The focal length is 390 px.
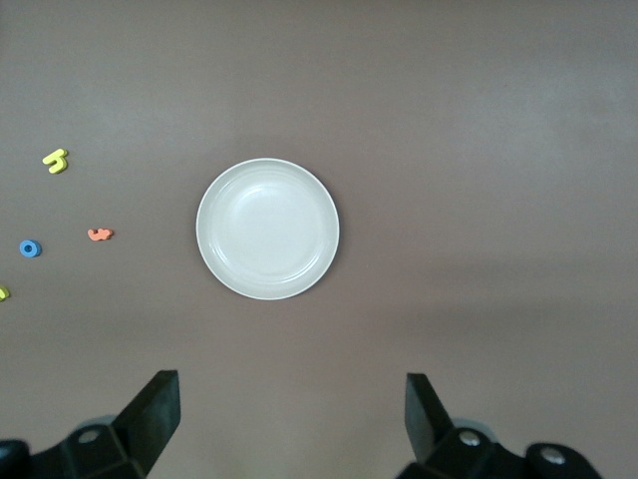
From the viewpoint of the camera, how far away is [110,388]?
1.971 feet

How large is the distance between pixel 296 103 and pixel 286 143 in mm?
56

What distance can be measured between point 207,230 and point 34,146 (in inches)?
10.72

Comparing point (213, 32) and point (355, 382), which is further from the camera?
point (355, 382)

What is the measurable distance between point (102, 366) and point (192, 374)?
0.14 metres

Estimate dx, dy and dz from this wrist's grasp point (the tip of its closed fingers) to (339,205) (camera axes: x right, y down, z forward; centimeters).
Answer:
(3.6, -11.1, 38.8)

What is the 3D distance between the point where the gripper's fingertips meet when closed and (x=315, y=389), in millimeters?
466

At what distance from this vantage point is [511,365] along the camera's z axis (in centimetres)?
59.0

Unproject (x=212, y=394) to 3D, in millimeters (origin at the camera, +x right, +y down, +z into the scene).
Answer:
(-170, 241, 602)

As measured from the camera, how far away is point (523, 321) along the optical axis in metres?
0.58

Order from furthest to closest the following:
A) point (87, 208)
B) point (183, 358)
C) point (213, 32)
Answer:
1. point (183, 358)
2. point (87, 208)
3. point (213, 32)

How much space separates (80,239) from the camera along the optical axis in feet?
1.84

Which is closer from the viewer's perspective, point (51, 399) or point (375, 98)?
point (375, 98)

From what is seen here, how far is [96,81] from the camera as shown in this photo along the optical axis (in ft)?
1.72

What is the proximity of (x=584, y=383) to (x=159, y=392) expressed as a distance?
0.68 metres

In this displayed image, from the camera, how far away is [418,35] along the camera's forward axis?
0.52 metres

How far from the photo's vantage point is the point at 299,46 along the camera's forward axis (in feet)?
1.70

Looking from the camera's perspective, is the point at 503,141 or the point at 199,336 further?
the point at 199,336

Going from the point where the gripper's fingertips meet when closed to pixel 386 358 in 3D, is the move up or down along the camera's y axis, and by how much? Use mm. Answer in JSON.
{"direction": "down", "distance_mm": 120}

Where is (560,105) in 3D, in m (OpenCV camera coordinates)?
(0.332, -0.188, 0.530)

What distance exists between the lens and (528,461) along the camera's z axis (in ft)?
0.32

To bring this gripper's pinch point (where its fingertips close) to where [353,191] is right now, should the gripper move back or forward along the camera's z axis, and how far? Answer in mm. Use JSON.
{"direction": "forward", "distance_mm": 385}

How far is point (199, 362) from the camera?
0.59m

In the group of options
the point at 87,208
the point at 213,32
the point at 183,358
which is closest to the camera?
the point at 213,32

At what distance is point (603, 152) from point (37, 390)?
3.023ft

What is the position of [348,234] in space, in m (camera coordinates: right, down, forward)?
(0.039, -0.010, 0.558)

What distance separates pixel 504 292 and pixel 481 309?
0.04 m
